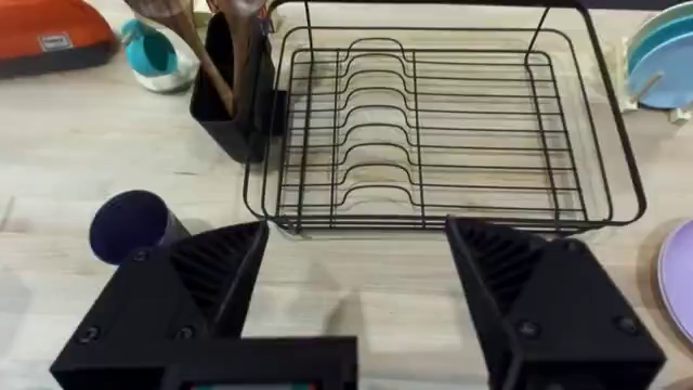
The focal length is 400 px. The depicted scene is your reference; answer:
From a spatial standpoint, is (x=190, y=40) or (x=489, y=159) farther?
(x=489, y=159)

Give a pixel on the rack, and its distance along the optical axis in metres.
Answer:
(432, 141), 0.530 metres

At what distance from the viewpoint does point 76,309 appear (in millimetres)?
449

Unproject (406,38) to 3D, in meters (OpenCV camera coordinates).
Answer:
(0.084, -0.230, 0.602)

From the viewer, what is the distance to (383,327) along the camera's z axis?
0.437 metres

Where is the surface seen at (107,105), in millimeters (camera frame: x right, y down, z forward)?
(-345, -119, 561)

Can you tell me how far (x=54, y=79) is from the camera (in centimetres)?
58.1

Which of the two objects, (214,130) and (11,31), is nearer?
(214,130)

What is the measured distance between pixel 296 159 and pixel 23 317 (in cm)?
35.8

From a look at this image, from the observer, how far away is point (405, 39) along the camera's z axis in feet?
1.972

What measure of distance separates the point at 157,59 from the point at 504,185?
0.473m

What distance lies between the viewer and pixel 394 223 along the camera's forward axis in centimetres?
48.3

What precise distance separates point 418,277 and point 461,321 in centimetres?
6.5

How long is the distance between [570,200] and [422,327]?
242mm

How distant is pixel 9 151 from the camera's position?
0.534 metres

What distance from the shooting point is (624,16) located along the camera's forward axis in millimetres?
614

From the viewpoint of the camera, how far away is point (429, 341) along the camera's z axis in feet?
1.412

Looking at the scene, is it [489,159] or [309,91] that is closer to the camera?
[489,159]
